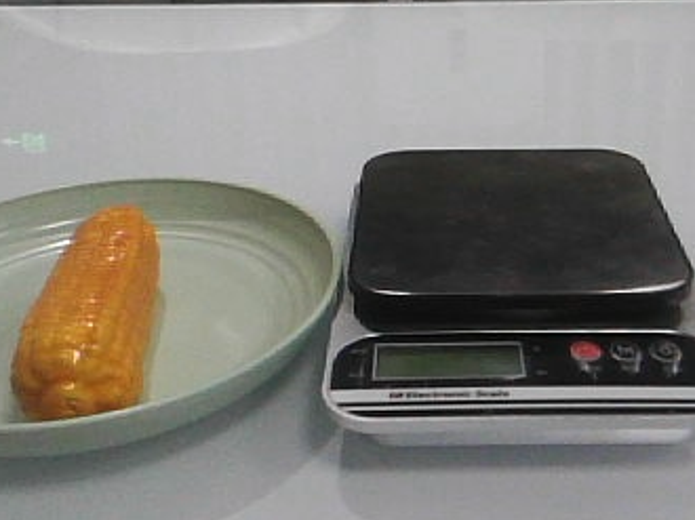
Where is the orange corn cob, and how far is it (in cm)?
(87, 335), 35.1 cm
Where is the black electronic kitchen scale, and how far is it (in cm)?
(514, 295), 39.4 cm
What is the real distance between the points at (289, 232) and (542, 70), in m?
0.356
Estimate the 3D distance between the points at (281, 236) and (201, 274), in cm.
4.0
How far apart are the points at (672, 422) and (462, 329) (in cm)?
8.9
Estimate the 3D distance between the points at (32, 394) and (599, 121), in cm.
42.4
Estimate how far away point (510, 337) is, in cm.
38.8
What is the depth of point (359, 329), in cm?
40.0
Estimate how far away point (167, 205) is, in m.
0.507
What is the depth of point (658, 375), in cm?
37.1
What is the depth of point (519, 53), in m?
0.828
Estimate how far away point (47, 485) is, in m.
0.357
